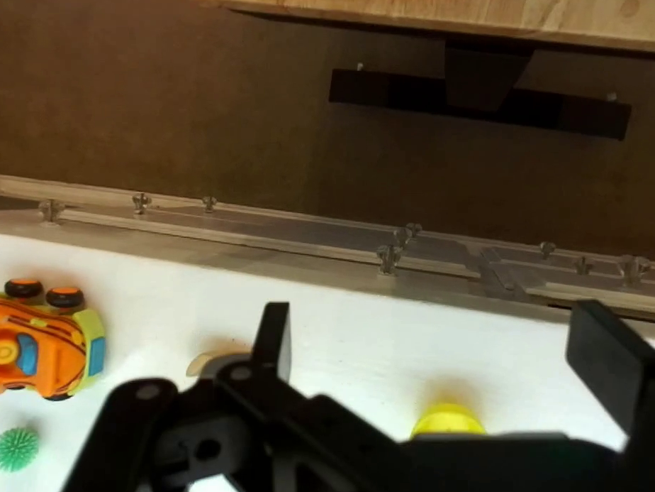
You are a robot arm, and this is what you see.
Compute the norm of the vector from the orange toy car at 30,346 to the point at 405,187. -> 35.4 inches.
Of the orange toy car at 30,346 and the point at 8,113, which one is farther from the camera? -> The point at 8,113.
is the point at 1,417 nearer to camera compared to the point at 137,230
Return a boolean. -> True
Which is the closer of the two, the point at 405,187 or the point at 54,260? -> The point at 54,260.
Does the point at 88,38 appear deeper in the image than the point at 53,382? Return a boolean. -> True
